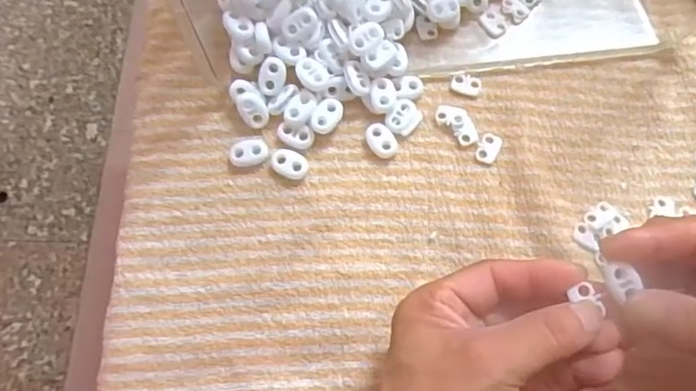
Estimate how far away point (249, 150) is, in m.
0.329
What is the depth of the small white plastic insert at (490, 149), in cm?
33.9
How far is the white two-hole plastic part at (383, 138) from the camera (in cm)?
33.7
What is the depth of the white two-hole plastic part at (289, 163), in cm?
33.0
